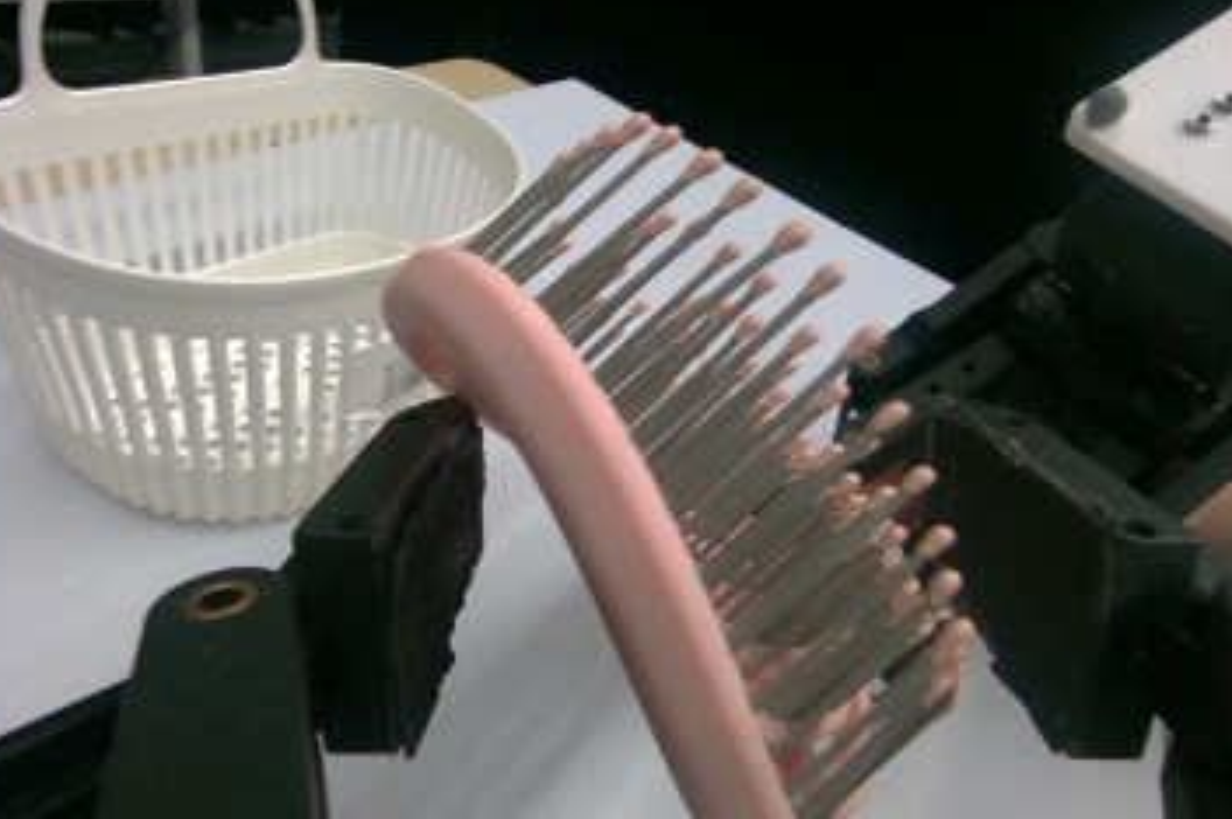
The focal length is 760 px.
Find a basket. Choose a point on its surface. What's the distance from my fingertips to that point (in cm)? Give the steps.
Where the fingertips would meet: pixel (706, 442), depth ≈ 11.2 cm
Basket: pixel (190, 215), depth ≈ 26.7 cm
Forward = object depth - fingertip depth = 26.7 - 11.2 = 15.5 cm
Right of the fingertips ≈ -16.8 cm
Down from the fingertips ≈ -7.1 cm
Distance = √(forward² + right² + down²) = √(15.5² + (-16.8)² + (-7.1)²) = 23.9 cm
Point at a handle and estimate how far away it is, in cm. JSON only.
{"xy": [36, 82], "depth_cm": 20.6}
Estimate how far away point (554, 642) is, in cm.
24.7
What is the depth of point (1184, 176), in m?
0.129
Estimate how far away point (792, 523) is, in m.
0.080
